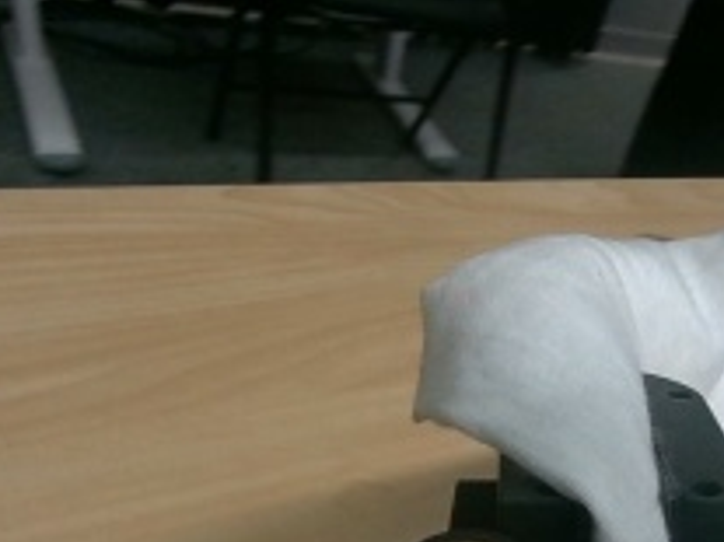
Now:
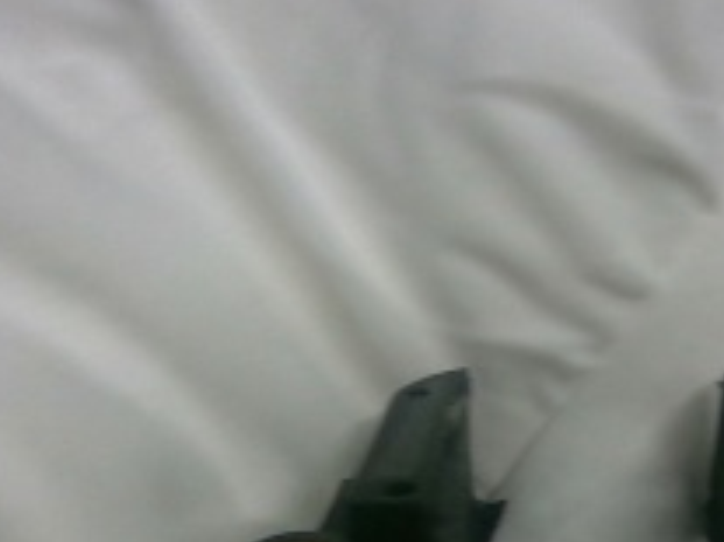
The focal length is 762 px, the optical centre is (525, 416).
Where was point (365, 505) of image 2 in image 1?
on the gripper
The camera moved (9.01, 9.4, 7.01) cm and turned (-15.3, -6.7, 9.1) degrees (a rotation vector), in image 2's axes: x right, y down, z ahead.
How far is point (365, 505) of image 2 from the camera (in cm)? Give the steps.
Same point in image 1: it moves with the camera, so can't triangulate
Depth ~ 7.4 cm
